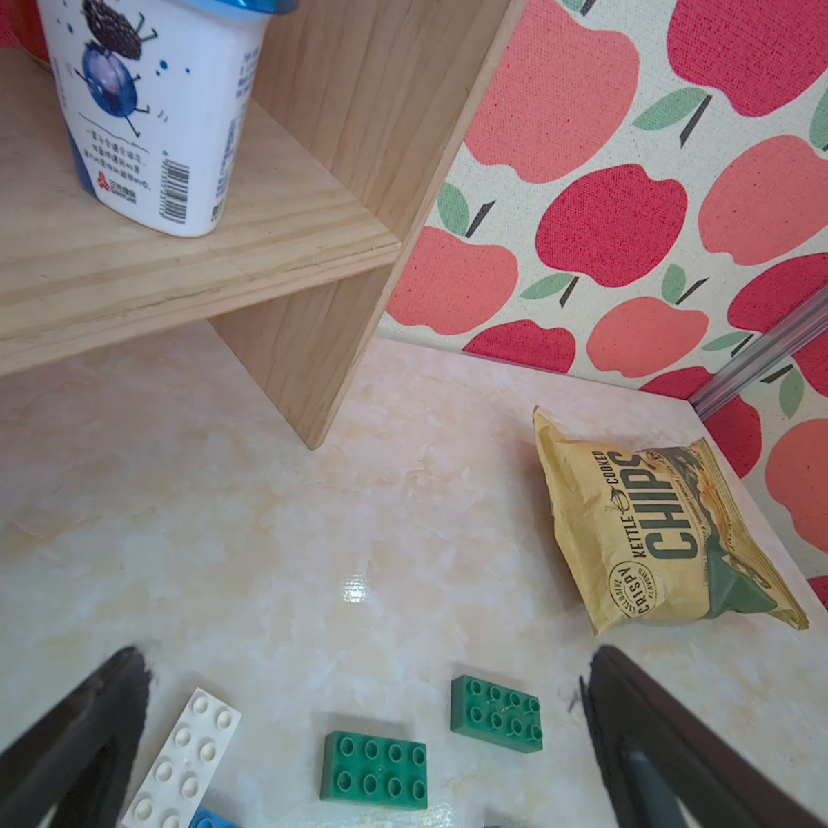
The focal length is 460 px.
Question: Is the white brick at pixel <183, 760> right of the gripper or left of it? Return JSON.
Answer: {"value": "left"}

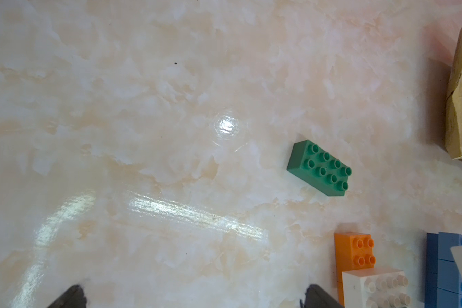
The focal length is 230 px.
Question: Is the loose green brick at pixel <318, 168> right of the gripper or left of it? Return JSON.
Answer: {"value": "right"}

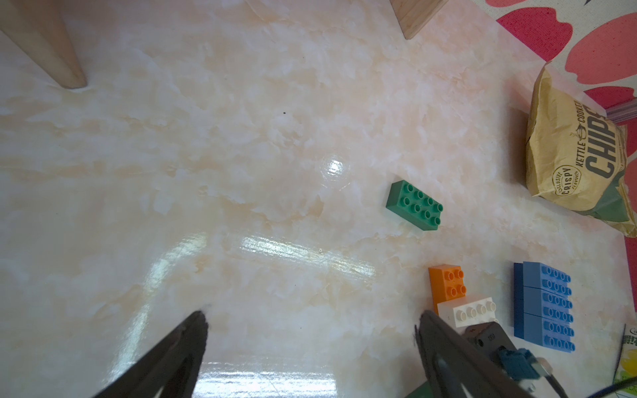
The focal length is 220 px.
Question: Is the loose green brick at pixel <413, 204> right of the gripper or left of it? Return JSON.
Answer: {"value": "right"}

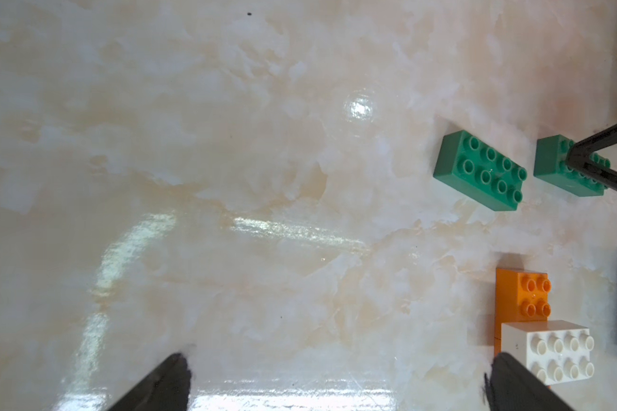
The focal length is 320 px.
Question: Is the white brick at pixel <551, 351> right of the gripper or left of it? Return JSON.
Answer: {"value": "right"}

